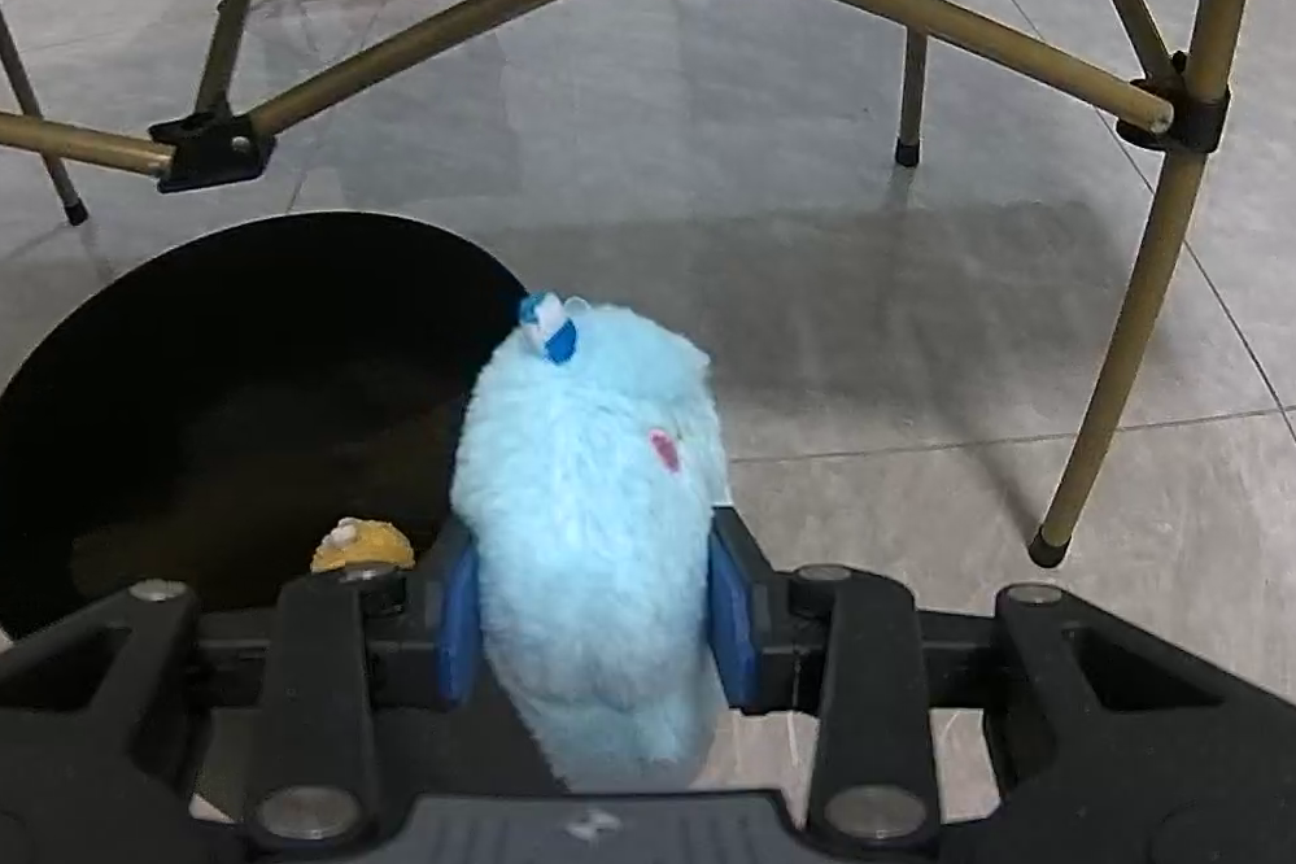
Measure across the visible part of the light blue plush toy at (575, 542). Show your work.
Actual span ≈ 3.1 cm
Endpoints: (472, 539), (709, 546)
Apparent span = √((709 − 472)² + (546 − 539)²) = 237 px
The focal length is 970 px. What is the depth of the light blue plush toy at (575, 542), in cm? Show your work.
Depth = focal length × actual span / apparent span = 970 × 3.1 / 237 = 12.7 cm
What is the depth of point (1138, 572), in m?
0.512
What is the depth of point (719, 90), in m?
0.953
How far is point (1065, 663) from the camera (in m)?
0.073
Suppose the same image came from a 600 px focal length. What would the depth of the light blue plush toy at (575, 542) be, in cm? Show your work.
Depth = focal length × actual span / apparent span = 600 × 3.1 / 237 = 7.8 cm
